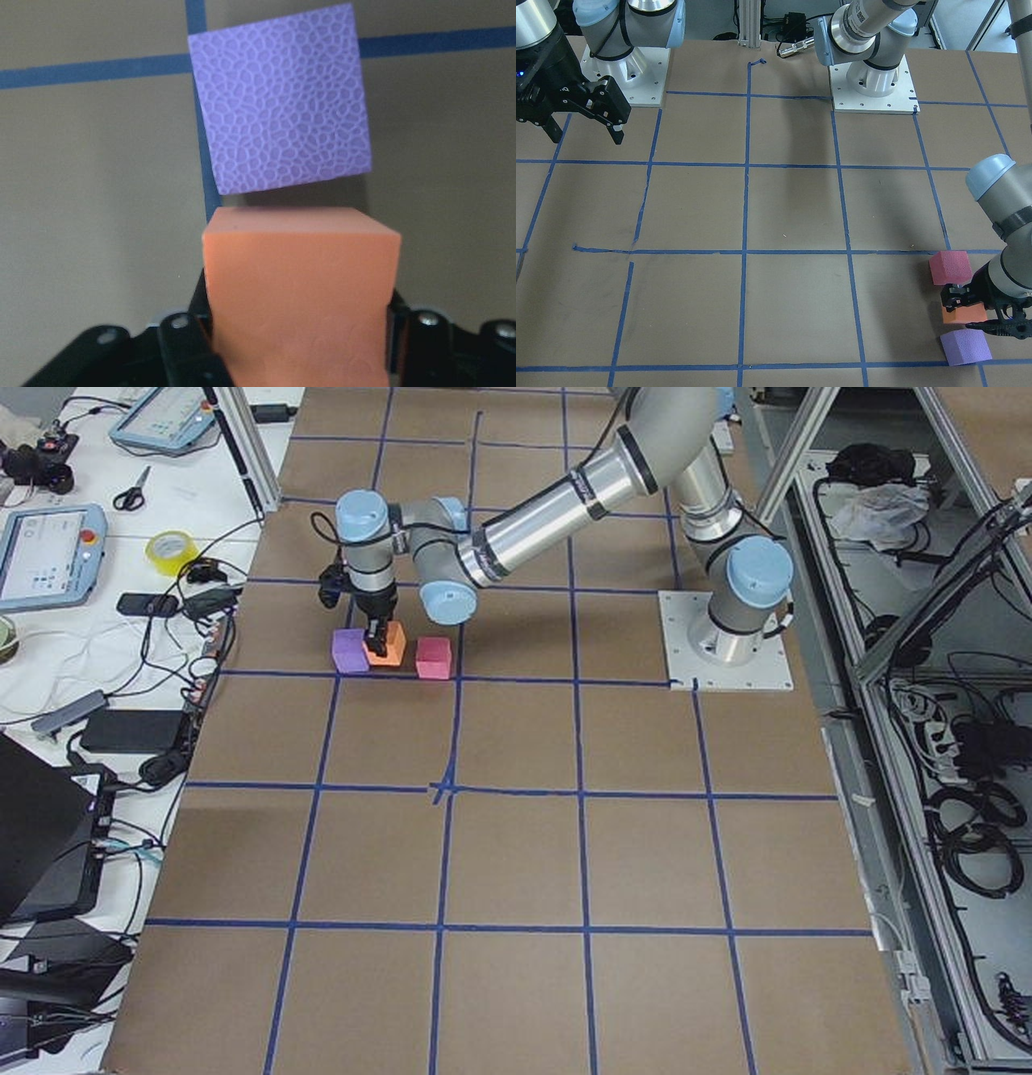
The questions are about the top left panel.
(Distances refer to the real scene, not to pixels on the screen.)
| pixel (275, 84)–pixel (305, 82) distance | 10 millimetres |
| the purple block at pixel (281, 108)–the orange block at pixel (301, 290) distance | 60 millimetres |
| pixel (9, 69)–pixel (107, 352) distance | 178 millimetres |
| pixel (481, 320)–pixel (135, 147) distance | 220 millimetres |
